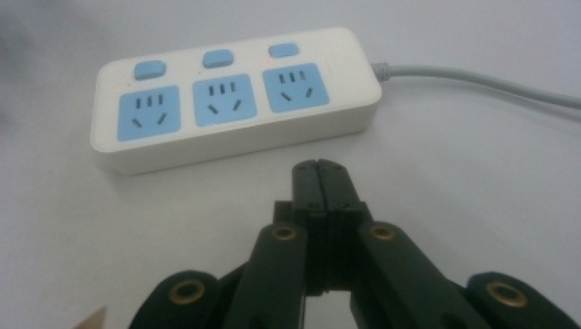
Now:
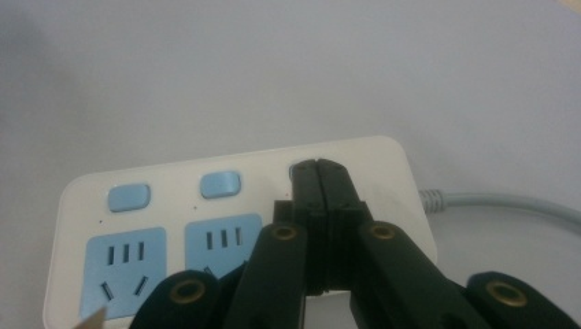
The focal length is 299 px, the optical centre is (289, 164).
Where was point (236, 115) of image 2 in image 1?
[227, 38]
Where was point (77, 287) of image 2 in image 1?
[114, 122]
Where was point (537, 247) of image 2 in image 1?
[467, 108]
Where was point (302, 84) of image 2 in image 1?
[278, 16]
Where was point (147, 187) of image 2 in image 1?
[162, 62]
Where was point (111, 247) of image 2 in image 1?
[138, 99]
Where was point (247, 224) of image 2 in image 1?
[239, 80]
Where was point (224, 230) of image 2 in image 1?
[222, 84]
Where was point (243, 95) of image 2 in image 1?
[232, 25]
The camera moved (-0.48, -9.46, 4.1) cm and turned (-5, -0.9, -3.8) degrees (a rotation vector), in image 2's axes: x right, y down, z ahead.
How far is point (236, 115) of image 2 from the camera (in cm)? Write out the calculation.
Same point in image 1: (227, 38)
Lens distortion: small
Without the rotation = (227, 38) rotated by (5, 0.9, 3.8) degrees = (239, 3)
Shift in y = 3 - 115 = -112 px
Pixels from centre = 3 - 164 = -161 px
Depth = (focal length · move down - pixels from centre · move ahead) / shift = (299 · (-9.46) - (-161) · 4.1) / (-112) = (-2828.54 - (-660.1)) / (-112) = -2168.44 / (-112) = 19.4 cm
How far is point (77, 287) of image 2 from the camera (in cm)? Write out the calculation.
Same point in image 1: (114, 122)
Lens distortion: small
Without the rotation = (114, 122) rotated by (5, 0.9, 3.8) degrees = (121, 84)
Shift in y = 84 - 287 = -203 px
Pixels from centre = 84 - 164 = -80 px
Depth = (focal length · move down - pixels from centre · move ahead) / shift = (299 · (-9.46) - (-80) · 4.1) / (-203) = (-2828.54 - (-328)) / (-203) = -2500.54 / (-203) = 12.3 cm
